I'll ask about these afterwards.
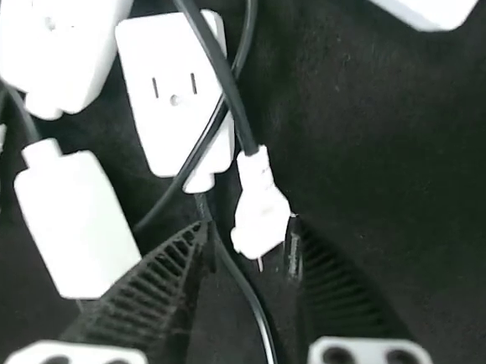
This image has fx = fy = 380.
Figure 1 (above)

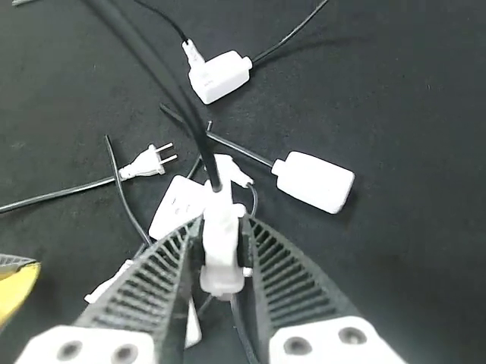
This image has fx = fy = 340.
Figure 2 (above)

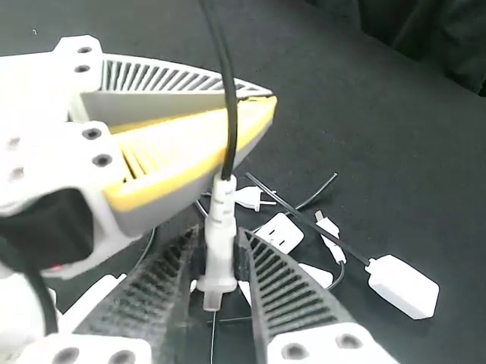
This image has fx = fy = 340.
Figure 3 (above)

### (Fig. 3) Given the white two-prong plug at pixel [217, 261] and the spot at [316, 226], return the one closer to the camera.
the white two-prong plug at pixel [217, 261]

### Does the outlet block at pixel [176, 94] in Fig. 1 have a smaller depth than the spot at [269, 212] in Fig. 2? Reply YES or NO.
YES

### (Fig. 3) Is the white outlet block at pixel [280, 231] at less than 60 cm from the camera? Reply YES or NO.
YES

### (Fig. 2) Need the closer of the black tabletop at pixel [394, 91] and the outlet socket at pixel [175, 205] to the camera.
the outlet socket

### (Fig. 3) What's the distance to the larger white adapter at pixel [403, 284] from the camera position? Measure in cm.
roughly 26.5 cm

